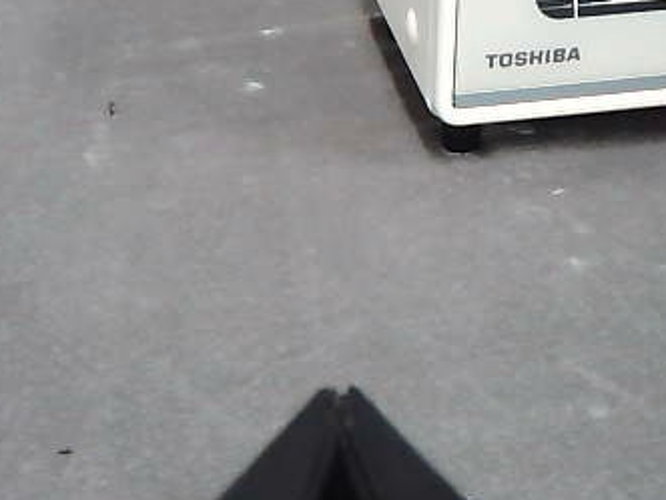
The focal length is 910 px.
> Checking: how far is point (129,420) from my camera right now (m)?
About 0.293 meters
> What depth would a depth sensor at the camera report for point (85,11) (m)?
About 0.589 meters
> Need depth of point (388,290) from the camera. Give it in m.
About 0.342 meters
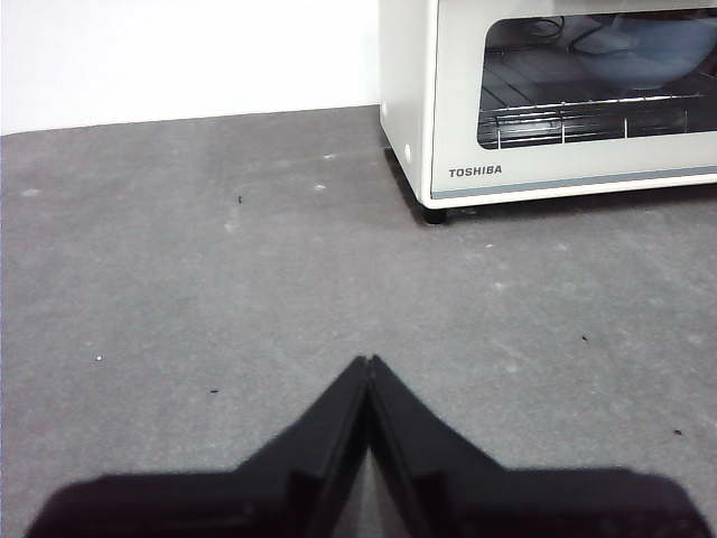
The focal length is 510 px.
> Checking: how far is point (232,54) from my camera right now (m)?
About 0.632 meters
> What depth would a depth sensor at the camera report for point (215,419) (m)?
About 0.265 meters
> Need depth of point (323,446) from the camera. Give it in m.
About 0.085 meters
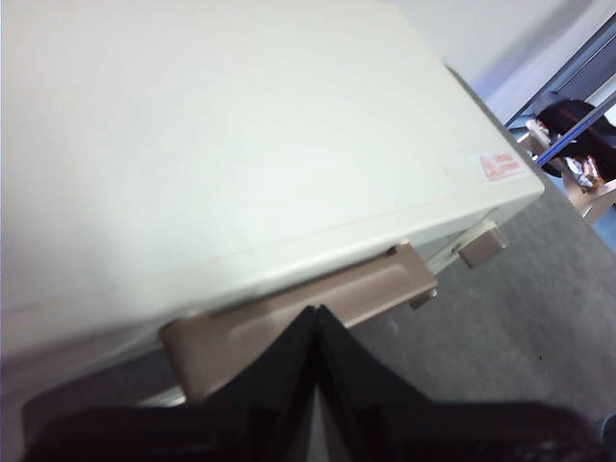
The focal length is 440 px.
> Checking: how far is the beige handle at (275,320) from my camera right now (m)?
About 0.173 meters
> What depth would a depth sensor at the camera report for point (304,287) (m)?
About 0.188 meters
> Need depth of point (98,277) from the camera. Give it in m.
About 0.141 meters
